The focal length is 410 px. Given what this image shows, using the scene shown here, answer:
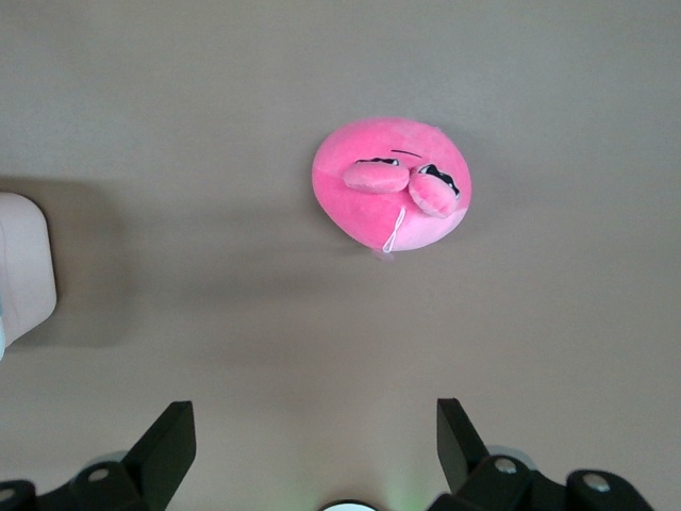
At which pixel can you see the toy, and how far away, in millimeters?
(387, 184), 384 millimeters

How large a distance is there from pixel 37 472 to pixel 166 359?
0.336m

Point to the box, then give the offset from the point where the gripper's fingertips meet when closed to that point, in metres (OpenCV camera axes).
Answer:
(25,267), offset (-0.402, -0.046, 0.365)

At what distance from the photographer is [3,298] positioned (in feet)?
1.605

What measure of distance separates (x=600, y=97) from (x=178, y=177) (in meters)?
0.574

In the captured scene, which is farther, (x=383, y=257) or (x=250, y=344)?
(x=250, y=344)

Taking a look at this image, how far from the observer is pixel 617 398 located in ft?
2.091

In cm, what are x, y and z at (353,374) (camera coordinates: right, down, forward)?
(1.7, 18.2, 64.2)

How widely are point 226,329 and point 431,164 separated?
1.311 feet

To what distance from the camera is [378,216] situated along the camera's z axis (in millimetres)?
440

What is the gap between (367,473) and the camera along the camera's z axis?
689mm

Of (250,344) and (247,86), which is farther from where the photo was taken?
(250,344)

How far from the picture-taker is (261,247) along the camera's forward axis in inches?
23.44

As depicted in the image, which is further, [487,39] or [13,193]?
[13,193]

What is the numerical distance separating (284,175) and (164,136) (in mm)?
172

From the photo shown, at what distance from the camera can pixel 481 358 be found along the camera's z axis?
0.628 meters

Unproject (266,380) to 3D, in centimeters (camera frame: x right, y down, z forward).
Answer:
(-12.1, 19.5, 65.0)

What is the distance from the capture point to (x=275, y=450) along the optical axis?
2.243 feet

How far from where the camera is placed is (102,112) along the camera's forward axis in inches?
21.78
